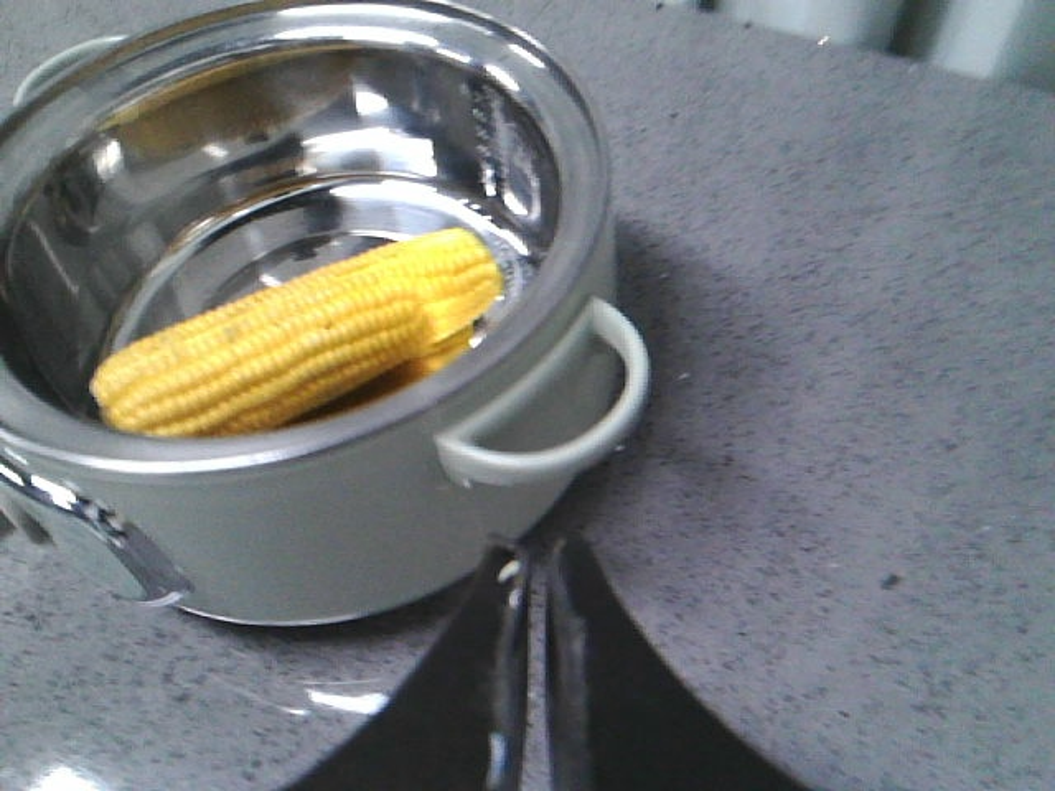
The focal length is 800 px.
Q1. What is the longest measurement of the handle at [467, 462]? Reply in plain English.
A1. Lengthwise, the handle at [467, 462] comes in at around 6.6 centimeters.

